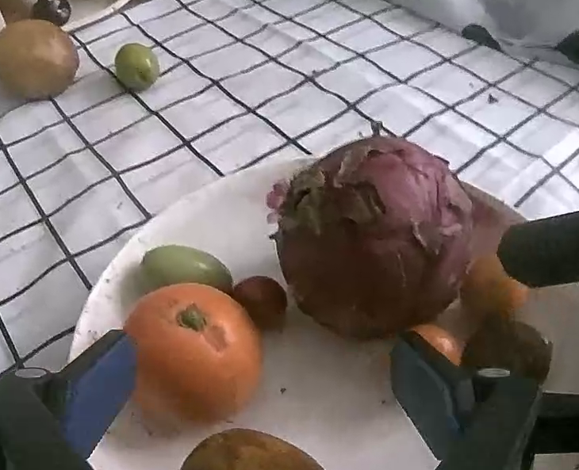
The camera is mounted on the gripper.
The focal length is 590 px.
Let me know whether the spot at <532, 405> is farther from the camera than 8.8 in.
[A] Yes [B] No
B
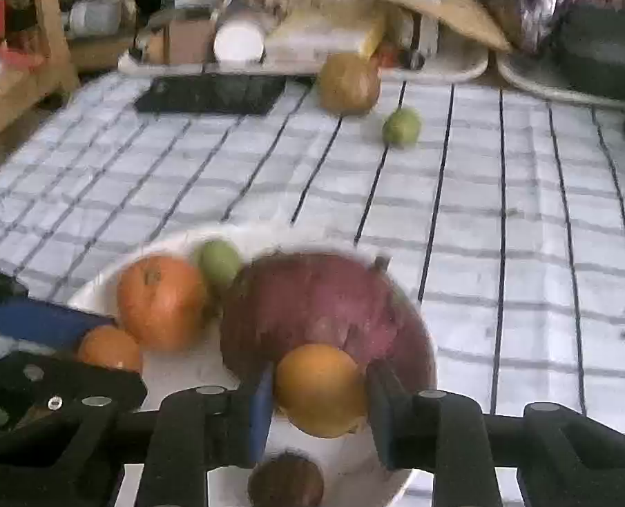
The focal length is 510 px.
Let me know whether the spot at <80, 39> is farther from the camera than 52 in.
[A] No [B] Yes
A
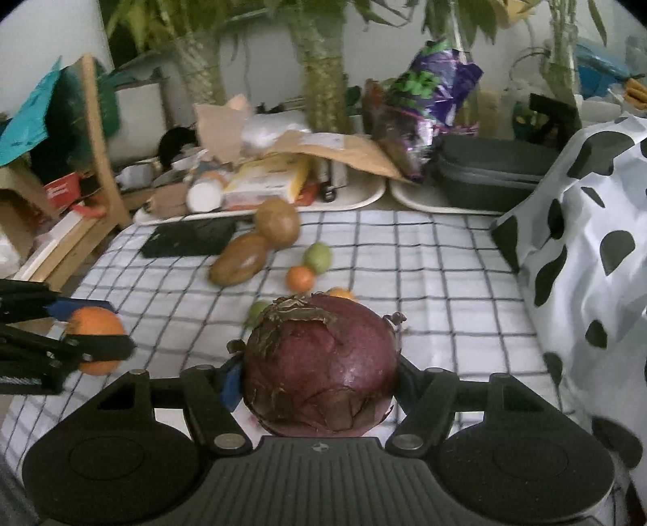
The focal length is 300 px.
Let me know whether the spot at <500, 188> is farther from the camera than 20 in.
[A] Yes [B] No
B
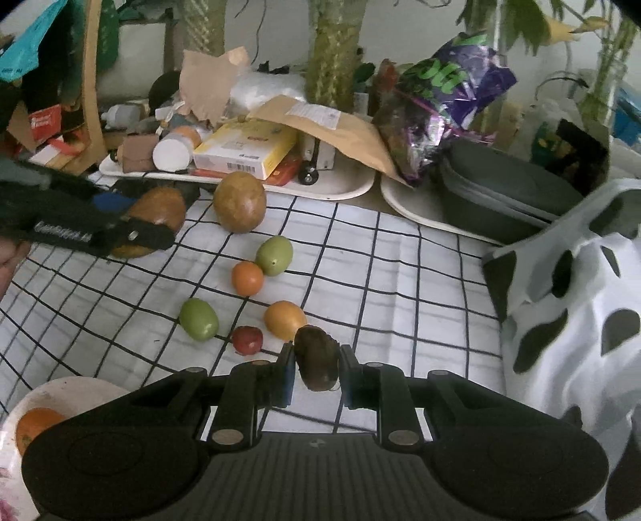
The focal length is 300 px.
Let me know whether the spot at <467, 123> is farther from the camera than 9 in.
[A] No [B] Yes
B
